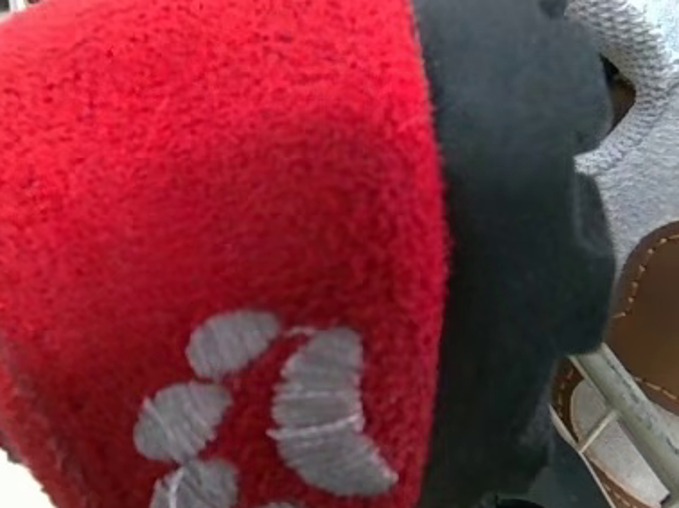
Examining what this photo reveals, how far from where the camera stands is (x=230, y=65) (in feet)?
0.182

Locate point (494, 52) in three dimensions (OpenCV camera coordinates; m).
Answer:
(0.012, -0.015, 0.056)

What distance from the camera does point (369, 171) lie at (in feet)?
0.173

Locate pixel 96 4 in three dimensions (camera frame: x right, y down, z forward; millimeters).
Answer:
(-21, -21, 58)

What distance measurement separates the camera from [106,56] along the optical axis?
0.056 m

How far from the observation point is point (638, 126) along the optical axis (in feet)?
0.331

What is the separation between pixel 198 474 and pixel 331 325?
0.68 inches

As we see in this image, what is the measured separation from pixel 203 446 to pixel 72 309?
0.052 feet

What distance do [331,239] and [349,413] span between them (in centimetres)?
1.4

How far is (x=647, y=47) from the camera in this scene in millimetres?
95

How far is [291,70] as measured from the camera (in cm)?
5.5

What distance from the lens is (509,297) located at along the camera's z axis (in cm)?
5.6

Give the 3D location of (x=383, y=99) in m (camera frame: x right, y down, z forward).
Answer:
(0.003, -0.011, 0.054)

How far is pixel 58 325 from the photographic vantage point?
0.054 m

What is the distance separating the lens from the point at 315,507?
59mm

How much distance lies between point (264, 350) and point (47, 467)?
0.022 meters

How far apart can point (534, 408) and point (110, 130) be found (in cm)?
4.1
